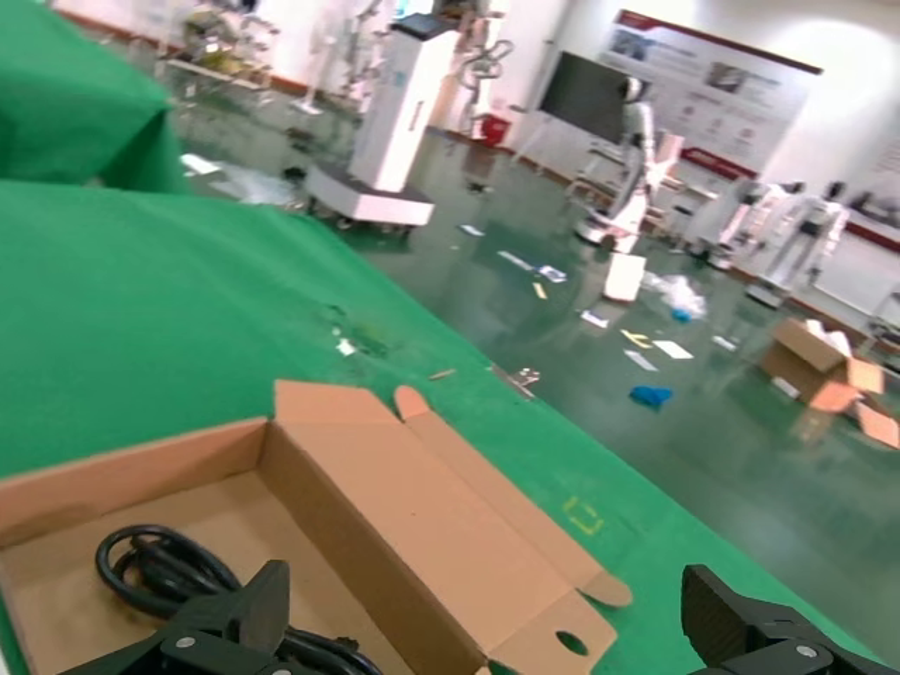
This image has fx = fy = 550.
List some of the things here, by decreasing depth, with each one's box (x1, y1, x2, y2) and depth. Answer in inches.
1. red bucket: [481, 114, 512, 148], 265.2 in
2. black monitor screen: [539, 52, 627, 143], 239.6 in
3. white mobile robot base: [686, 239, 735, 271], 230.9 in
4. white wall poster: [600, 11, 821, 180], 220.5 in
5. white mobile robot base: [574, 212, 626, 245], 203.0 in
6. clear plastic bag: [641, 273, 706, 319], 190.8 in
7. white paper sheet: [654, 340, 693, 360], 142.4 in
8. open cardboard box: [761, 319, 885, 413], 135.9 in
9. white mobile robot base: [305, 14, 458, 233], 123.6 in
10. blue plastic bag: [630, 385, 674, 409], 112.2 in
11. open cardboard box: [0, 381, 631, 675], 15.0 in
12. black coiled cable: [96, 525, 382, 675], 12.5 in

